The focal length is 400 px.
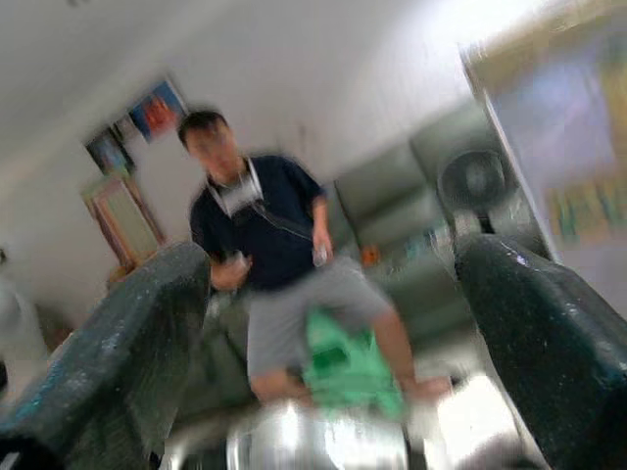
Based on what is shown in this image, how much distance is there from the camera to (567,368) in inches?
2.51

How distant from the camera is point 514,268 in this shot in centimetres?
7.8

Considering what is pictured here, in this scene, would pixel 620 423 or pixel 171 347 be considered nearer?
pixel 620 423

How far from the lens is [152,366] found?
0.070 meters

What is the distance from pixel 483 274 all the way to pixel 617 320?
28 millimetres

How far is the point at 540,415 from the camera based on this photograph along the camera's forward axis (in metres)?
0.072

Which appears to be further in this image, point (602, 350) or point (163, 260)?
point (163, 260)

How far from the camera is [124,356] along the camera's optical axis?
0.061 m

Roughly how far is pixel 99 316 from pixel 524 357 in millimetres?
78

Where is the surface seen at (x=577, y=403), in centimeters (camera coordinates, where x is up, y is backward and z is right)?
(-2.8, -6.3, 4.3)

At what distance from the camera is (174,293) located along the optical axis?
0.254 feet

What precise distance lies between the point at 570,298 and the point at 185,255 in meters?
0.077

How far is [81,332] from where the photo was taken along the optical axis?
0.212 feet

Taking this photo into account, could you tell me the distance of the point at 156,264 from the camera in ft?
0.269

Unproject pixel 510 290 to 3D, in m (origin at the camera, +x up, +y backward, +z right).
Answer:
(-0.012, -0.078, 0.040)

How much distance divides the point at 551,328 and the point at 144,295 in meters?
0.071

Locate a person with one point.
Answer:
(279, 265)
